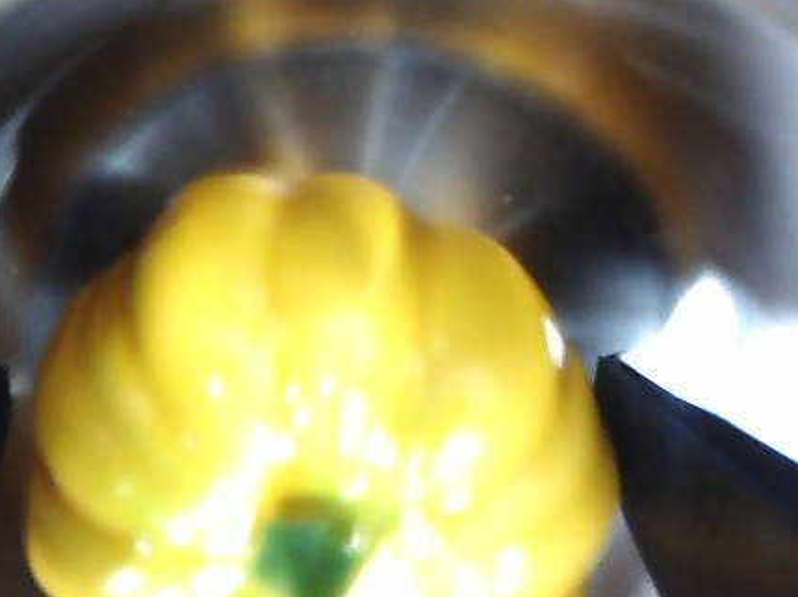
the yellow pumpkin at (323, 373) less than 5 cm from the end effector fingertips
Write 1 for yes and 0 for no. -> 1
